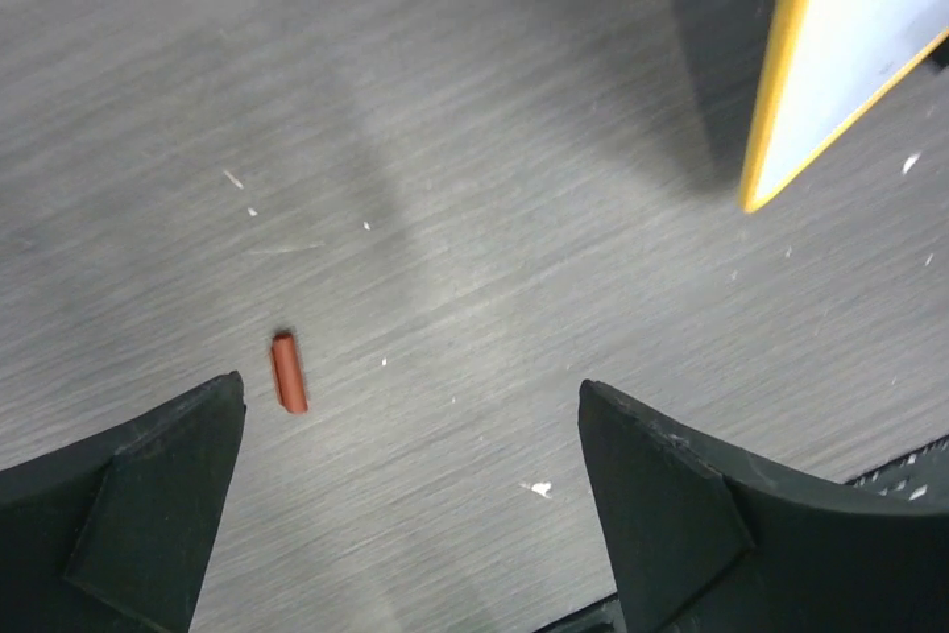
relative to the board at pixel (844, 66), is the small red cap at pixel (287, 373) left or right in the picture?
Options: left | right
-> left
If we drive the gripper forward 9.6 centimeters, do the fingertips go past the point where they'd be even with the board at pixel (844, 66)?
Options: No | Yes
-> No
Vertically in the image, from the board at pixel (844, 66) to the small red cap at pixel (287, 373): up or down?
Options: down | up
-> down
